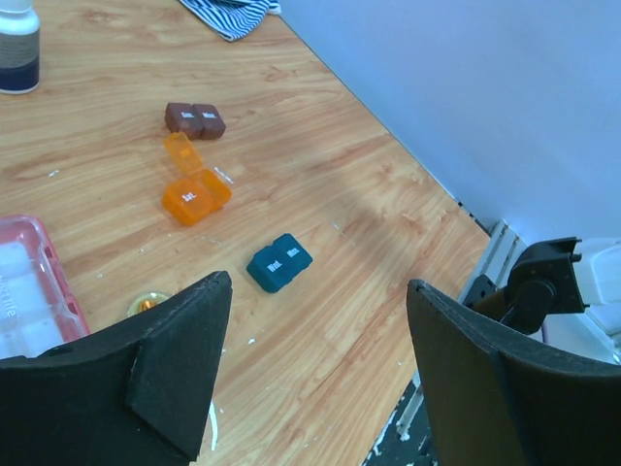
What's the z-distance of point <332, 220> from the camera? About 46.5 centimetres.
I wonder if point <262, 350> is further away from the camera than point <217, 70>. Nope.
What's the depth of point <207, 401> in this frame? About 12.3 centimetres.
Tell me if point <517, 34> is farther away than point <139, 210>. Yep.
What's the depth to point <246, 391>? About 29.6 centimetres.
